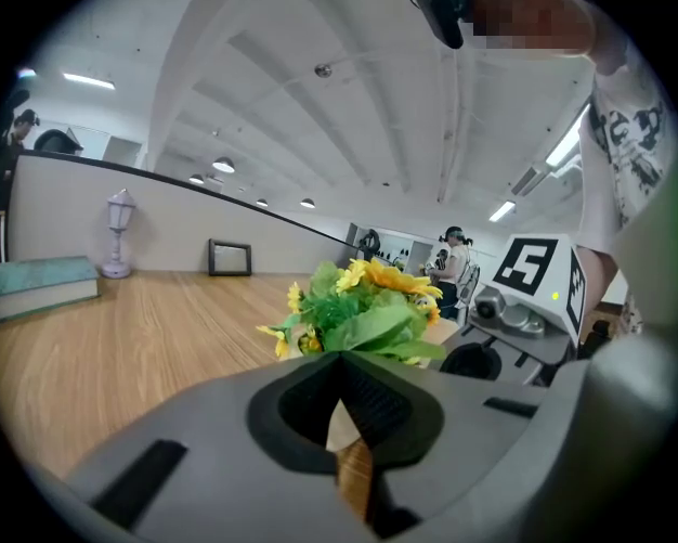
<question>What's the depth of the spot at pixel column 283, row 229 in this frame (feet)? Roughly is fine.</question>
<answer>2 ft</answer>
<question>What's the camera depth reading for the spot at pixel column 442, row 190 (feet)? Roughly is fine.</question>
<answer>12 ft</answer>
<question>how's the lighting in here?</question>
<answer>bright, from ceiling lights</answer>
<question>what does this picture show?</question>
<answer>it's a fisheye view from a gripper over a wooden table with yellow flowers, a teal book, a small frame and a purple lantern-style lamp, with people in the room behind.</answer>
<question>I want to know how far the spot at pixel column 386, row 126 is from the camera. Give it in feet. Roughly is fine.</question>
<answer>8 ft</answer>
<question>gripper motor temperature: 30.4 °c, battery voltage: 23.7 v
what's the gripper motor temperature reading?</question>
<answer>30.4 °c</answer>
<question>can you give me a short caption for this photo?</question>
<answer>A gripper's view of a wooden table with yellow artificial-looking flowers, a book and a small lantern-style lamp.</answer>
<question>is the spot at pixel column 444, row 212 nearer to camera compared to the spot at pixel column 455, row 340</question>
<answer>no</answer>
